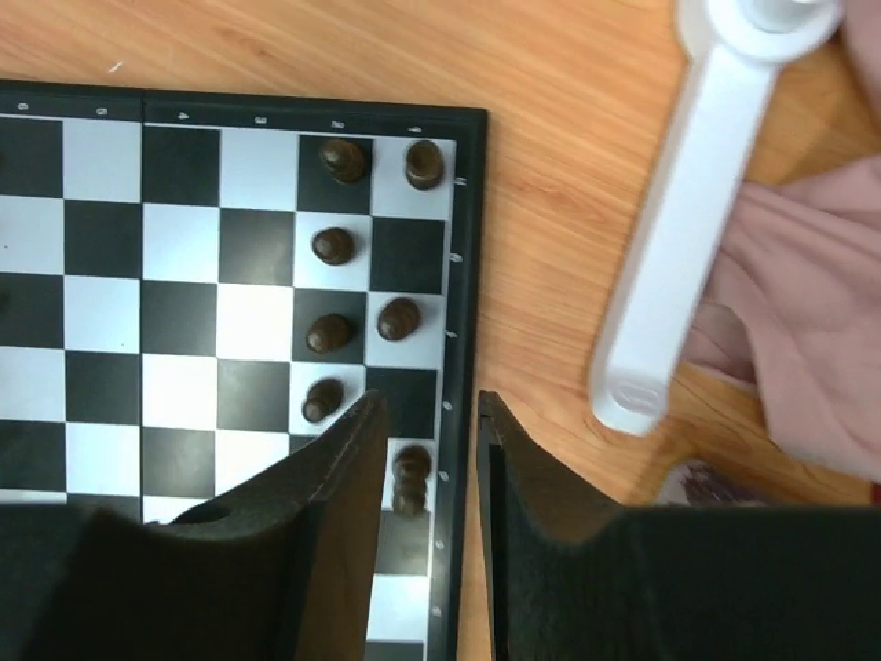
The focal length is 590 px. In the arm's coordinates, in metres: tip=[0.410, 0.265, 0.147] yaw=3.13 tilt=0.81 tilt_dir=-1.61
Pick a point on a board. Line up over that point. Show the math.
Board: at (146, 198)
Where the gripper would land: (434, 359)
Error right in the image ~ -0.119 m
Error up in the image ~ 0.067 m
Image right, in the arm's axes = (cos(yaw), sin(yaw)) = (cos(3.13), sin(3.13)) = (-1.000, 0.012)
Image up, in the arm's axes = (-sin(yaw), cos(yaw)) = (-0.012, -1.000)
Move = error right * image right + error up * image up = -0.119 * (-1.000, 0.012) + 0.067 * (-0.012, -1.000) = (0.118, -0.068) m
New position = tip + move = (0.410, 0.265) + (0.118, -0.068) = (0.528, 0.197) m
Distance to move = sqrt(0.118**2 + (-0.068)**2) = 0.136 m
Lined up before moving (within 0.02 m)? 0.136 >= 0.02, so no
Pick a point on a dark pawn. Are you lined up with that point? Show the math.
Dark pawn: at (398, 320)
Where the gripper would land: (434, 359)
Error right in the image ~ -0.014 m
Error up in the image ~ 0.017 m
Image right, in the arm's axes = (cos(yaw), sin(yaw)) = (cos(3.13), sin(3.13)) = (-1.000, 0.012)
Image up, in the arm's axes = (-sin(yaw), cos(yaw)) = (-0.012, -1.000)
Move = error right * image right + error up * image up = -0.014 * (-1.000, 0.012) + 0.017 * (-0.012, -1.000) = (0.014, -0.017) m
New position = tip + move = (0.410, 0.265) + (0.014, -0.017) = (0.424, 0.248) m
Distance to move = sqrt(0.014**2 + (-0.017)**2) = 0.022 m
Lined up (within 0.02 m)? 0.022 >= 0.02, so no
